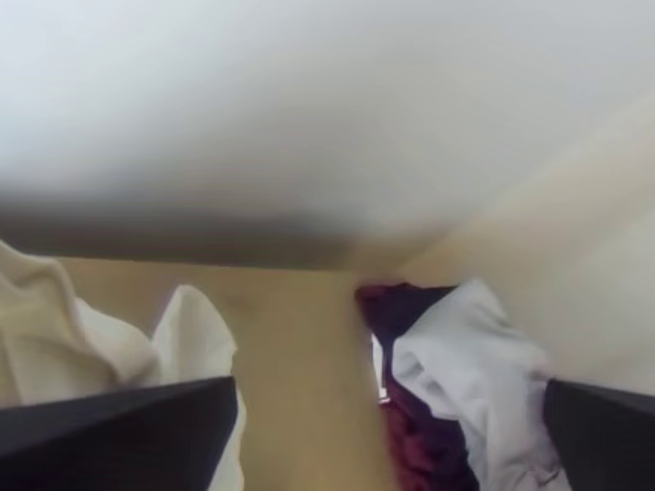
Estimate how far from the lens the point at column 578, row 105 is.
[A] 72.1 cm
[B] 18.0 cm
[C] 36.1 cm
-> A
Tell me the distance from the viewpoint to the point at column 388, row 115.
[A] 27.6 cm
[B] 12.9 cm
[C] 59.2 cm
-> C
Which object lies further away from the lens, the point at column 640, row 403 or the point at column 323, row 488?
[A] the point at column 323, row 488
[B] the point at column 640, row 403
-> A
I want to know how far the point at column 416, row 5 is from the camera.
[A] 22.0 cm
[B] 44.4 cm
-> B
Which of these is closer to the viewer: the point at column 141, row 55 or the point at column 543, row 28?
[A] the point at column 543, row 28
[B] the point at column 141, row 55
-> B
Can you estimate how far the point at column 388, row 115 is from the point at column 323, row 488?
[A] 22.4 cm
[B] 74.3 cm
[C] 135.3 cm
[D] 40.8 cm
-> D
